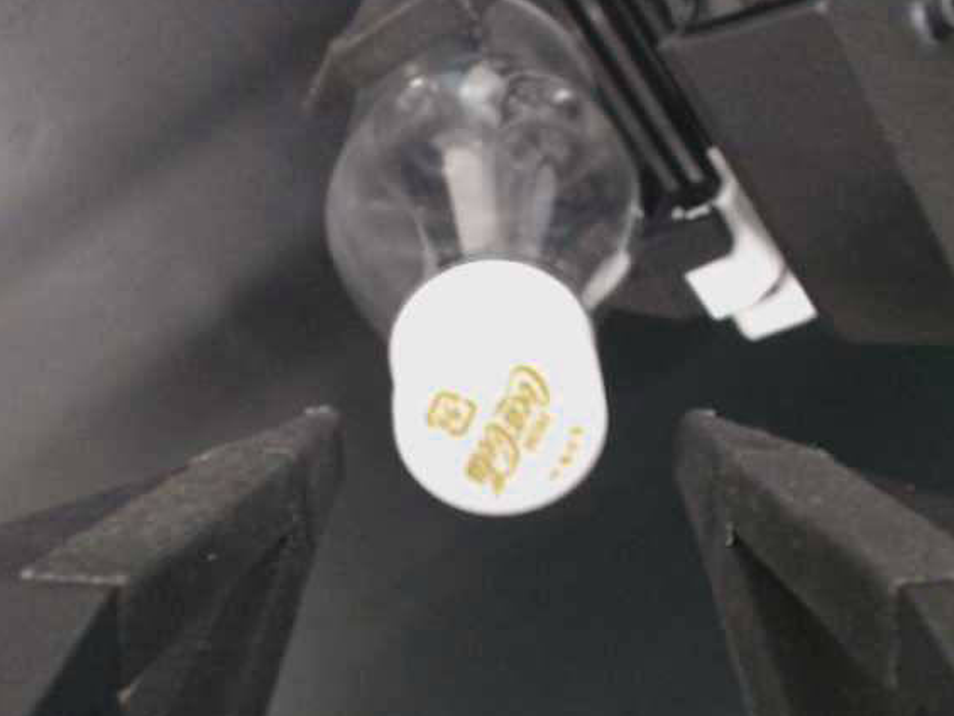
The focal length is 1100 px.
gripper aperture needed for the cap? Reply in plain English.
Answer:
The span of the cap from edge to edge is 0.032 m.
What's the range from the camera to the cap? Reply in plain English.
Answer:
The distance between the camera and the cap comes out to 0.161 m.
